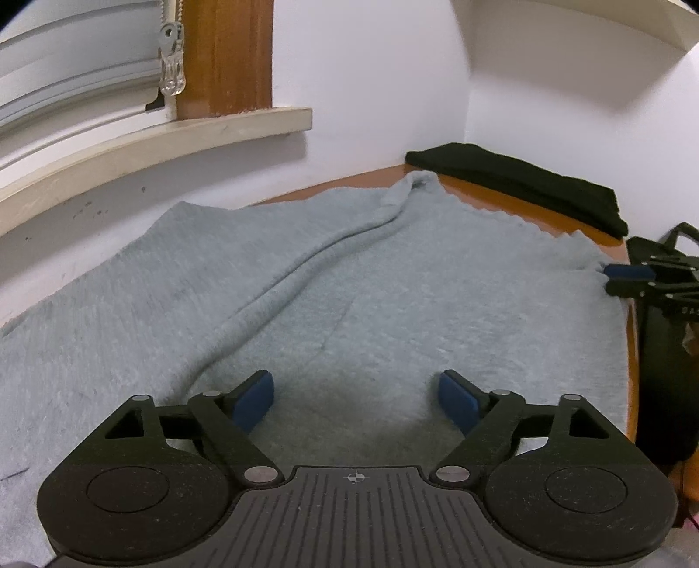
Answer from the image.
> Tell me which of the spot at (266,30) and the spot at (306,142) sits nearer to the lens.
the spot at (266,30)
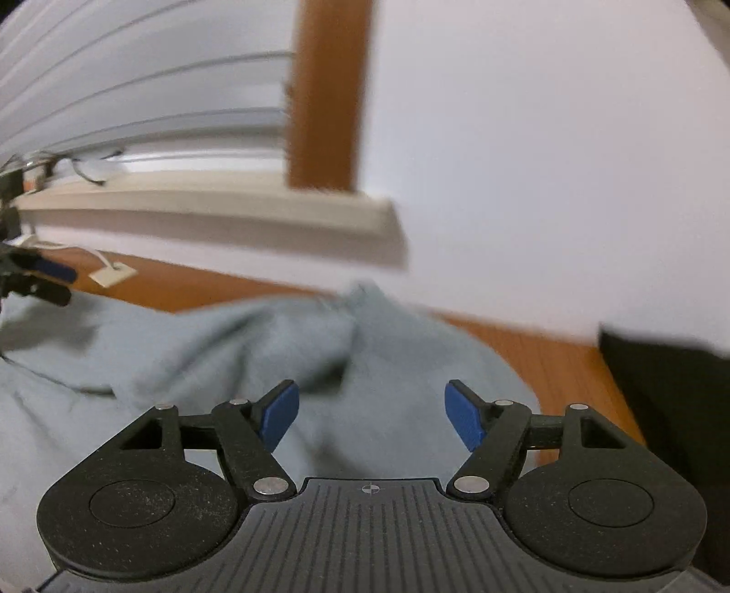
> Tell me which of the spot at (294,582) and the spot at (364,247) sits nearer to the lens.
the spot at (294,582)
